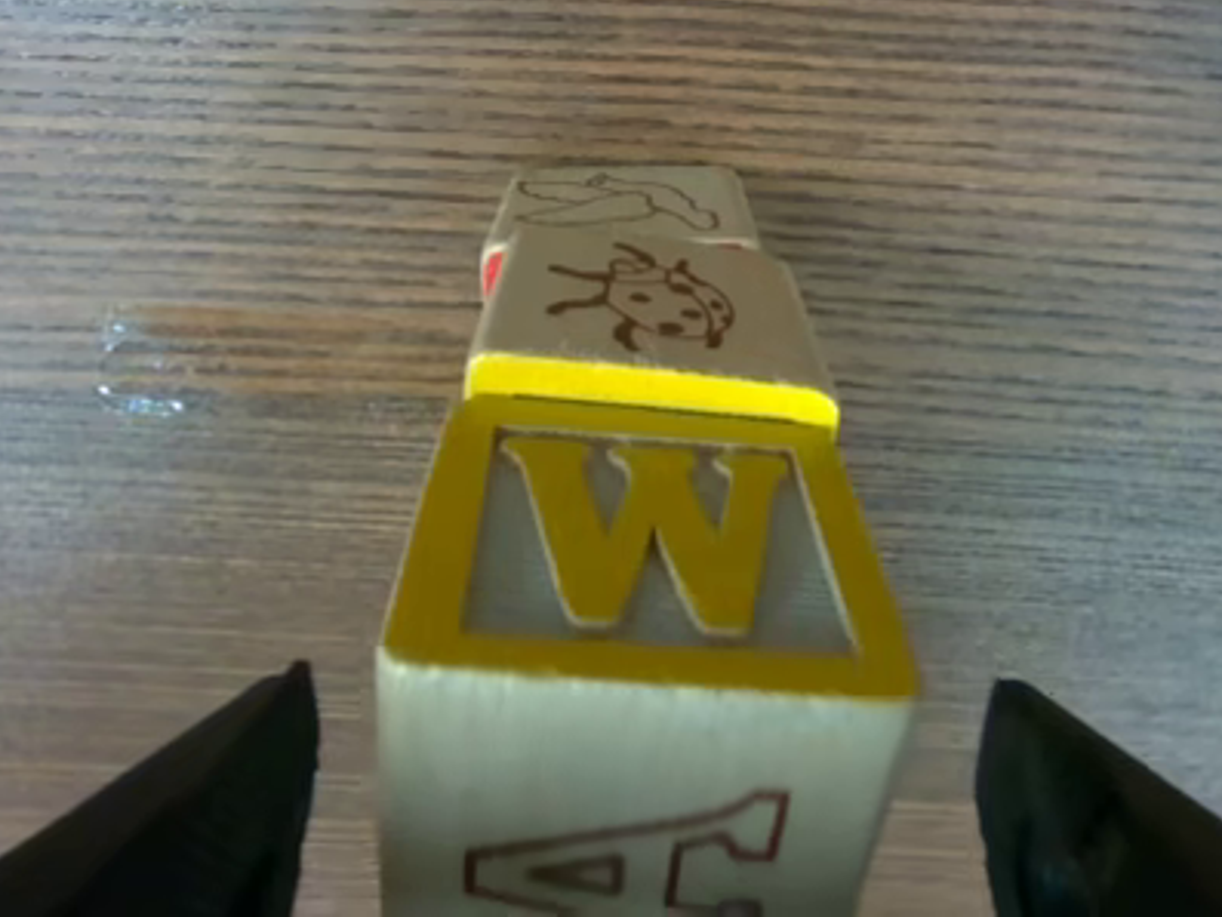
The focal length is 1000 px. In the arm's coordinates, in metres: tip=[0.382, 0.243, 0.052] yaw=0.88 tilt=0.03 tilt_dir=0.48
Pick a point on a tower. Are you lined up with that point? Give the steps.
Tower: pixel (651, 580)
Going straight down, the gripper lands at: (638, 424)
Offset right in the picture ≈ 0.000 m
Offset up in the picture ≈ 0.031 m (measured in the arm's xy plane; from this camera angle, the point appears below the landing spot)
Picture right, in the arm's axes = (cos(yaw), sin(yaw)) = (cos(0.88), sin(0.88)) = (0.637, 0.771)
Picture up, in the arm's axes = (-sin(yaw), cos(yaw)) = (-0.771, 0.637)
Move = offset right * picture right + offset up * picture up = 0.000 * (0.637, 0.771) + 0.031 * (-0.771, 0.637) = (-0.024, 0.020) m
Target = tip + move = (0.382, 0.243) + (-0.024, 0.020) = (0.358, 0.263) m
Distance to move = sqrt((-0.024)^2 + 0.020^2) = 0.031 m
Lined up (within 0.02 m)? 0.031 >= 0.02, so no
